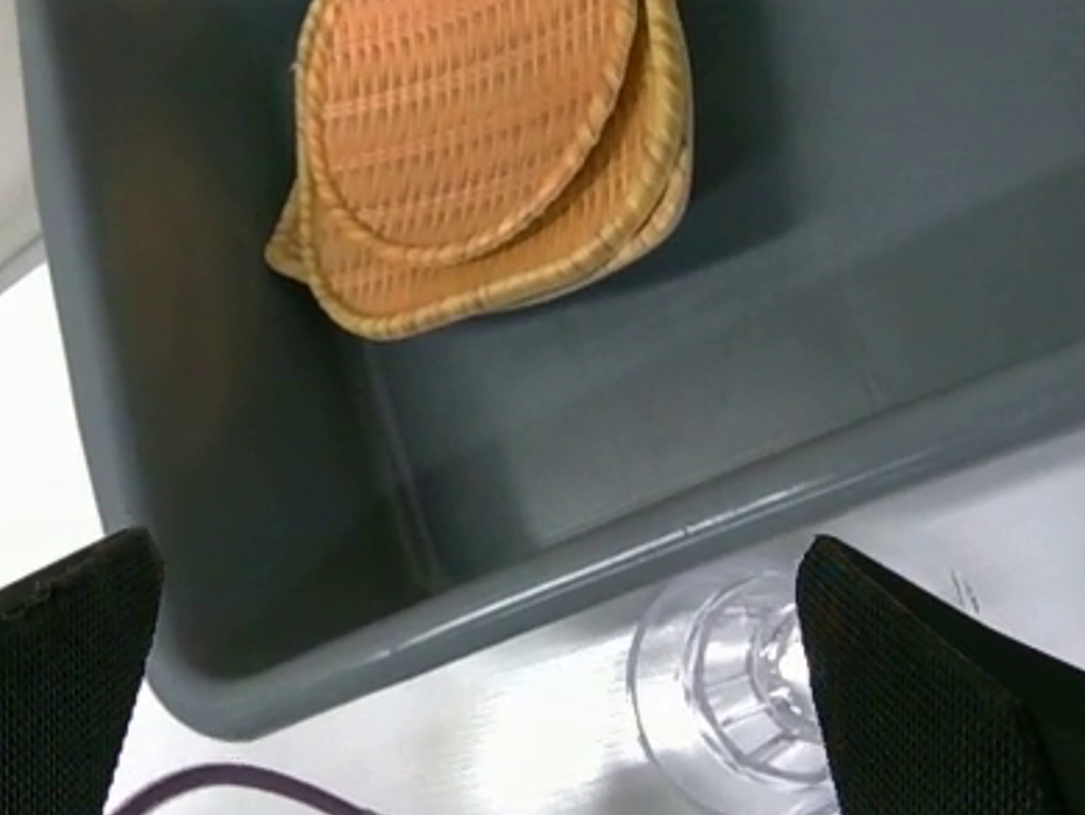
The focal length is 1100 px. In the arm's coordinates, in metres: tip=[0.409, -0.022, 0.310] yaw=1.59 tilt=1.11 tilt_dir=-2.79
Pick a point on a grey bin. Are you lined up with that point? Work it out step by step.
Grey bin: at (1033, 23)
Going straight down, the gripper lands at: (945, 565)
Offset right in the picture ≈ 0.041 m
Offset up in the picture ≈ 0.193 m
Picture right, in the arm's axes = (cos(yaw), sin(yaw)) = (cos(1.59), sin(1.59)) = (-0.019, 1.000)
Picture up, in the arm's axes = (-sin(yaw), cos(yaw)) = (-1.000, -0.019)
Move = offset right · picture right + offset up · picture up = 0.041 · (-0.019, 1.000) + 0.193 · (-1.000, -0.019) = (-0.194, 0.037) m
Goal = tip + move = (0.409, -0.022) + (-0.194, 0.037) = (0.215, 0.015) m
Length of the move = √((-0.194)² + 0.037²) = 0.197 m
Lined up (within 0.02 m)? 0.197 ≥ 0.02, so no
